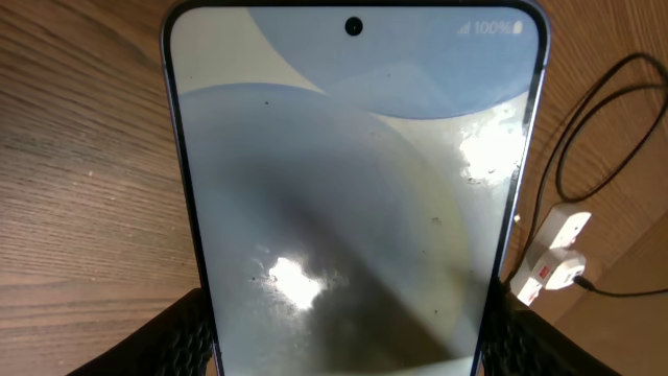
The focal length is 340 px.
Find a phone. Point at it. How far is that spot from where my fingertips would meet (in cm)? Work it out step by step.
Where the fingertips would meet: at (331, 308), depth ≈ 9.5 cm
Phone: at (355, 188), depth ≈ 7.7 cm
Forward = object depth − fingertip depth = 7.7 − 9.5 = -1.8 cm
Right of the fingertips ≈ 0.6 cm
Down from the fingertips ≈ -3.4 cm
Distance = √(forward² + right² + down²) = √((-1.8)² + 0.6² + (-3.4)²) = 3.9 cm
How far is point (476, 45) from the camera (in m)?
0.066
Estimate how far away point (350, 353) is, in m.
0.096
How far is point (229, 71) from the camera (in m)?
0.069
